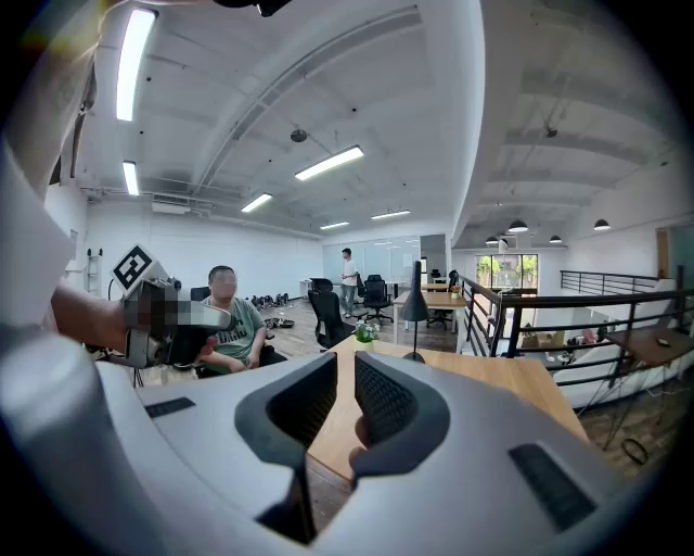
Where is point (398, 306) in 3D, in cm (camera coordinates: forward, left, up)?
(227.2, -71.6, -46.2)

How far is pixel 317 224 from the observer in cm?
670.2

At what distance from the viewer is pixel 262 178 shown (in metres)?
3.512

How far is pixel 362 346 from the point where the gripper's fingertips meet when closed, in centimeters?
86.3

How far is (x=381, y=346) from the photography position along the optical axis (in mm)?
965

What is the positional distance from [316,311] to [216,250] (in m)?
4.163

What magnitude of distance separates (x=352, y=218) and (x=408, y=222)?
2.145 m

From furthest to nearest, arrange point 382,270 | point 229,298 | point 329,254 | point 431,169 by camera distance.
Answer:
point 329,254, point 382,270, point 431,169, point 229,298

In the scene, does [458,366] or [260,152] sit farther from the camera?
[260,152]

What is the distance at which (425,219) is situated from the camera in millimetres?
5106

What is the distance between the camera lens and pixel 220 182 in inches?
126.06

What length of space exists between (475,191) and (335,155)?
1888mm

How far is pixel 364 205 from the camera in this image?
581.2cm

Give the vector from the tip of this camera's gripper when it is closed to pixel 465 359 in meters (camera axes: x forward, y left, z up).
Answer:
(0.598, -0.632, -0.403)

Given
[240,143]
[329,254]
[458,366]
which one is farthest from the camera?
[329,254]

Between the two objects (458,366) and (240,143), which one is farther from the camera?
(240,143)

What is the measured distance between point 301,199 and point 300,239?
6.005ft

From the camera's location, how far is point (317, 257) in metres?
6.793

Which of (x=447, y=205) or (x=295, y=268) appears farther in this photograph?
(x=295, y=268)

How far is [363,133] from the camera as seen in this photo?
235.1cm

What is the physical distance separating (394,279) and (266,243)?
15.705 ft

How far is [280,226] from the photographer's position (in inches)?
215.50

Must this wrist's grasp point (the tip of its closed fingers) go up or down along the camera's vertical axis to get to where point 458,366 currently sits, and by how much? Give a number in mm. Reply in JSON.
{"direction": "down", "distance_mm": 409}

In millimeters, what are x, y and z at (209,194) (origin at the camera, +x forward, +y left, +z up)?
(3245, 3644, 2093)

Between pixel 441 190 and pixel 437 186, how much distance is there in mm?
337

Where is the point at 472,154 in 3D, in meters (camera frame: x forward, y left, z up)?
(1.089, -1.146, 1.115)

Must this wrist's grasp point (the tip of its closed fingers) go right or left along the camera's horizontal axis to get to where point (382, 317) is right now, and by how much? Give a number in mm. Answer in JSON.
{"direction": "right", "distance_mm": 785}
